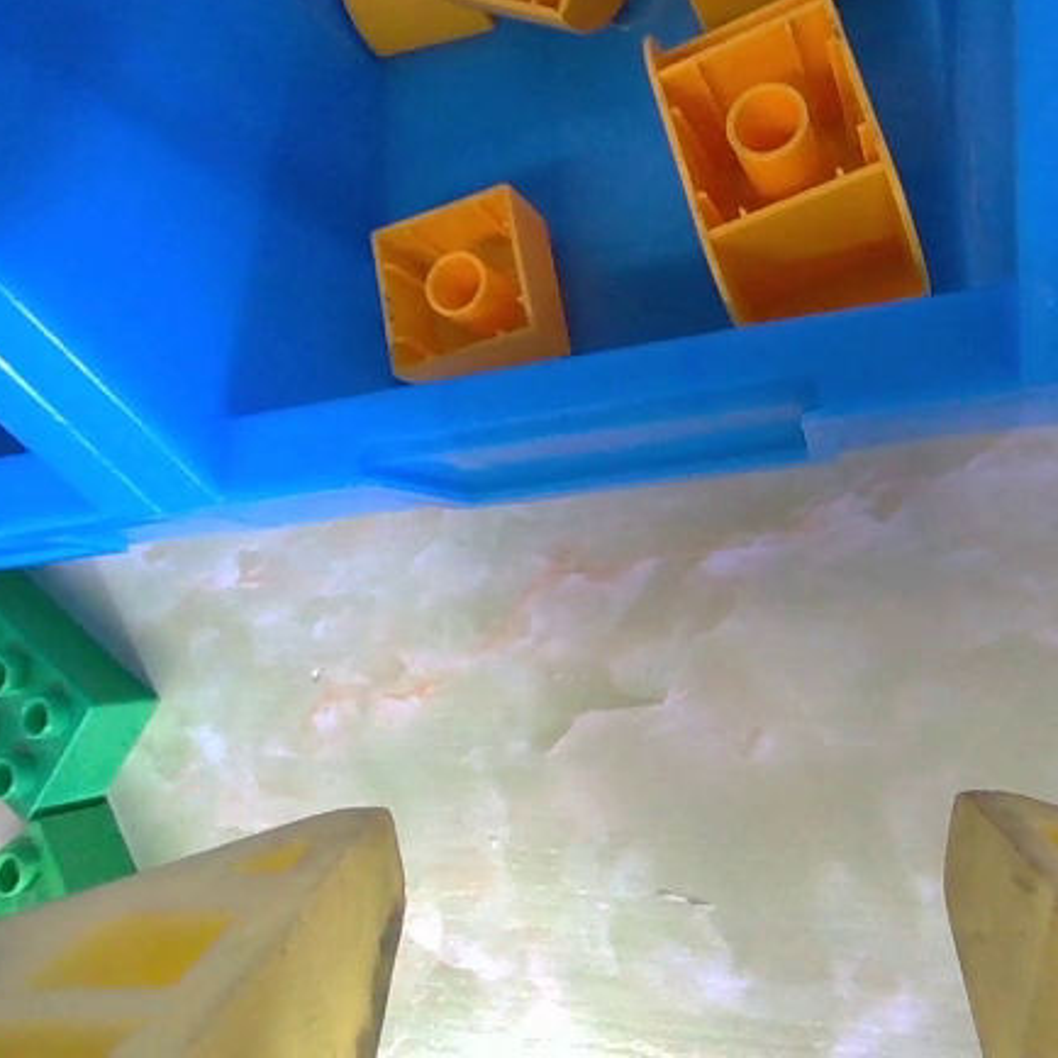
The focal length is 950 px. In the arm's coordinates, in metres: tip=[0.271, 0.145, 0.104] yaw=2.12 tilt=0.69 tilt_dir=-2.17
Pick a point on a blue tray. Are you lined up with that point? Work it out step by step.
Blue tray: at (142, 142)
Spot straight below the gripper: (829, 752)
Offset right in the picture ≈ -0.092 m
Offset up in the picture ≈ 0.102 m
Picture right, in the arm's axes = (cos(yaw), sin(yaw)) = (cos(2.12), sin(2.12)) = (-0.522, 0.853)
Picture up, in the arm's axes = (-sin(yaw), cos(yaw)) = (-0.853, -0.522)
Move = offset right × picture right + offset up × picture up = -0.092 × (-0.522, 0.853) + 0.102 × (-0.853, -0.522) = (-0.039, -0.132) m
Goal = tip + move = (0.271, 0.145) + (-0.039, -0.132) = (0.232, 0.013) m
Distance to move = √((-0.039)² + (-0.132)²) = 0.138 m
Lined up (within 0.02 m)? 0.138 ≥ 0.02, so no
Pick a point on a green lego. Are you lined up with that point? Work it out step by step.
Green lego: at (32, 705)
Spot straight below the gripper: (829, 752)
Offset right in the picture ≈ -0.171 m
Offset up in the picture ≈ 0.011 m
Picture right, in the arm's axes = (cos(yaw), sin(yaw)) = (cos(2.12), sin(2.12)) = (-0.522, 0.853)
Picture up, in the arm's axes = (-sin(yaw), cos(yaw)) = (-0.853, -0.522)
Move = offset right × picture right + offset up × picture up = -0.171 × (-0.522, 0.853) + 0.011 × (-0.853, -0.522) = (0.080, -0.152) m
Goal = tip + move = (0.271, 0.145) + (0.080, -0.152) = (0.351, -0.007) m
Distance to move = √(0.080² + (-0.152)²) = 0.172 m
Lined up (within 0.02 m)? 0.172 ≥ 0.02, so no
